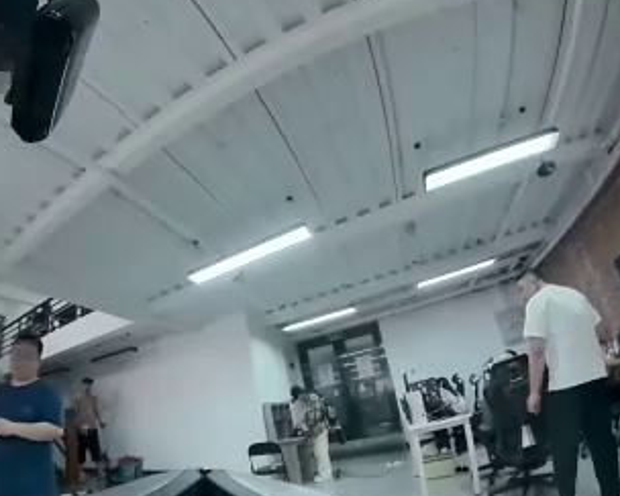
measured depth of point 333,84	2.03m
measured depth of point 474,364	5.18m
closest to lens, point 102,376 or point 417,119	point 417,119
